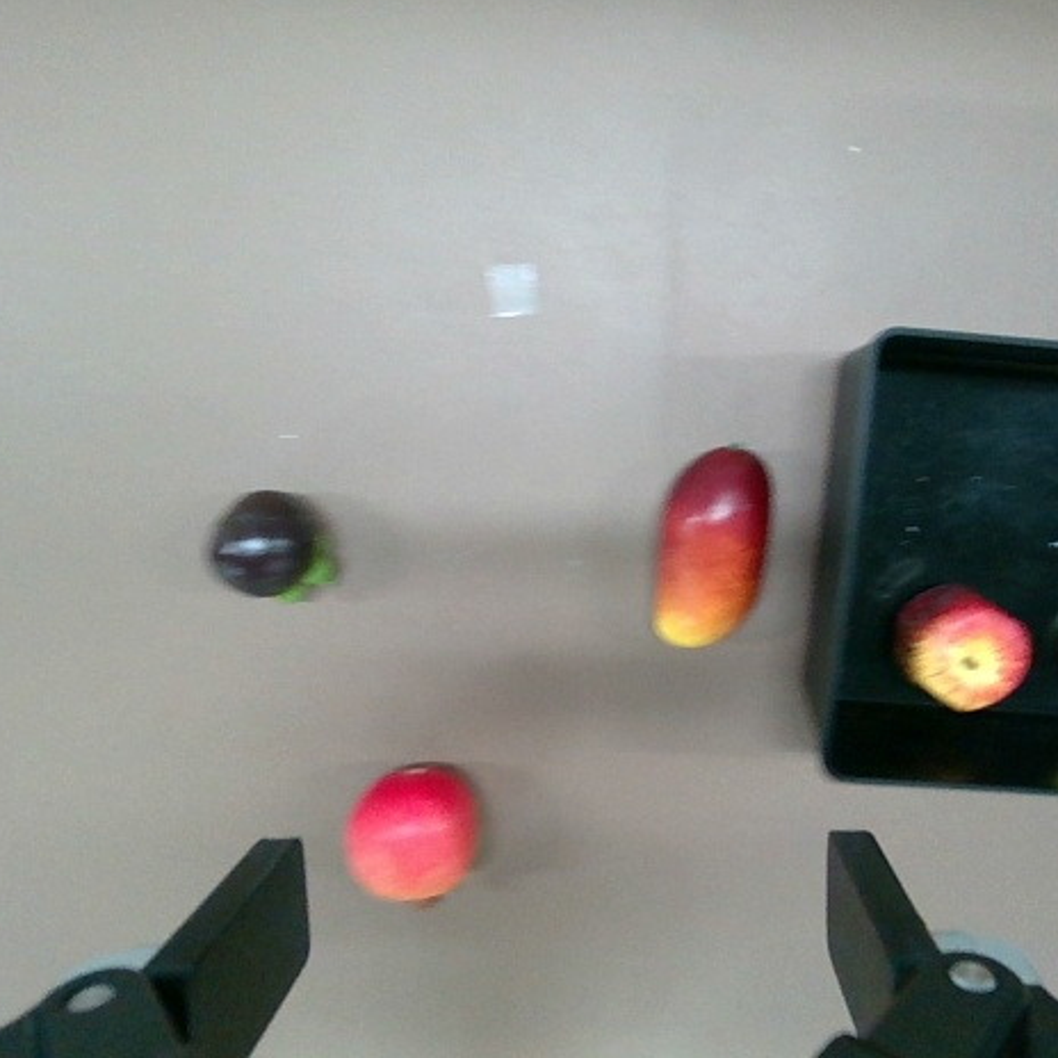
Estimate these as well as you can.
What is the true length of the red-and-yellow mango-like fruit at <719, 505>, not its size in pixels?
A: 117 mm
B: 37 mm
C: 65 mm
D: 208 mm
A: 117 mm
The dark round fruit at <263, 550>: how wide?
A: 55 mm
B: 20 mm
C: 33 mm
A: 55 mm
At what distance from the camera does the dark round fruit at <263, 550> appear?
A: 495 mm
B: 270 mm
A: 495 mm
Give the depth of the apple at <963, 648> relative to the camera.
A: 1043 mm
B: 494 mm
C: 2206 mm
B: 494 mm
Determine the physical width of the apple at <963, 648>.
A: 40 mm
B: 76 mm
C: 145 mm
B: 76 mm
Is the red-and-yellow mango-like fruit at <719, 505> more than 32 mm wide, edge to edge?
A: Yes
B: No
A: Yes
